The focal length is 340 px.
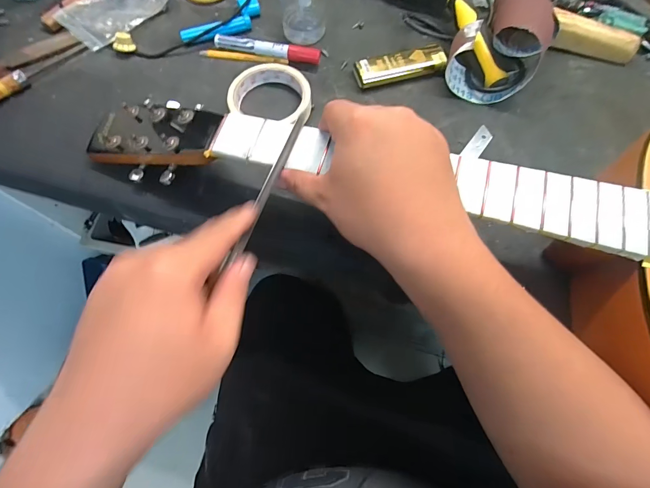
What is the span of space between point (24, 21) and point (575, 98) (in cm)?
71.1

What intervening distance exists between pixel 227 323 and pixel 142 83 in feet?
1.154

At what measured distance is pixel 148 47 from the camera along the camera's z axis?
43.1 centimetres

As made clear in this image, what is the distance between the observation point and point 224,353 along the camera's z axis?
199 mm

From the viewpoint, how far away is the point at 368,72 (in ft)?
1.317

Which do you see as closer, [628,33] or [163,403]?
[163,403]

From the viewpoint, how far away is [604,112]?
15.97 inches

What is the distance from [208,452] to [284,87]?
46.3cm

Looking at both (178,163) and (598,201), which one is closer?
(598,201)

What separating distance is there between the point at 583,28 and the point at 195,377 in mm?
565

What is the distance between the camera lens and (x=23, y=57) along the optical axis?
1.358 ft

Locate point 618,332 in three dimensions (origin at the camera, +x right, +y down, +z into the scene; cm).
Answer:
(22.1, 6.7, 25.6)

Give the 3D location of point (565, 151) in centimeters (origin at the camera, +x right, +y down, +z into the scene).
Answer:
(27.5, -10.6, 38.9)

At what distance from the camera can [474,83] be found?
0.413 meters

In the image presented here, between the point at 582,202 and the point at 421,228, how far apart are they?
145 mm

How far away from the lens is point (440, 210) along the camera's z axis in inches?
8.67

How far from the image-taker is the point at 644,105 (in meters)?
0.402

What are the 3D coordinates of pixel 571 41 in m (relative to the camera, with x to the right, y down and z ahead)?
(0.311, -0.256, 0.429)

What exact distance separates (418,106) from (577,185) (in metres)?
0.208

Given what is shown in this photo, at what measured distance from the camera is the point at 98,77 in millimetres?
407

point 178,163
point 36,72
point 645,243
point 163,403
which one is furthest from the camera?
point 36,72

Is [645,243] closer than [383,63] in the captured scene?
Yes

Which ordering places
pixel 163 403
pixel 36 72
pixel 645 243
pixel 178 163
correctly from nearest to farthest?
1. pixel 163 403
2. pixel 645 243
3. pixel 178 163
4. pixel 36 72
